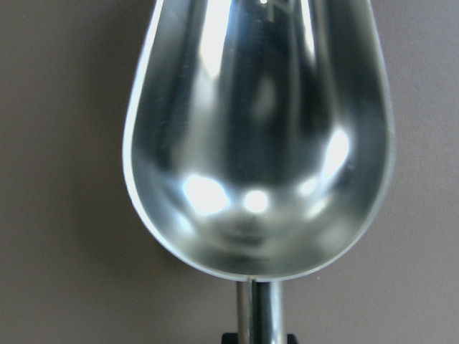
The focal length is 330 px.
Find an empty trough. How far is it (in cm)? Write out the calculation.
Pixel: (259, 143)
Edges: (123, 171), (391, 171)
Size in pixels = 391 - 123 = 268 px
True size ~ 11.4 cm
Distance from the camera = focal length * true size / size in pixels = 330 * 11.4 / 268 = 14.0 cm
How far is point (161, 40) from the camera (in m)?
0.137
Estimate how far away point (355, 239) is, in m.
0.131
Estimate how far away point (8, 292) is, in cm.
16.7
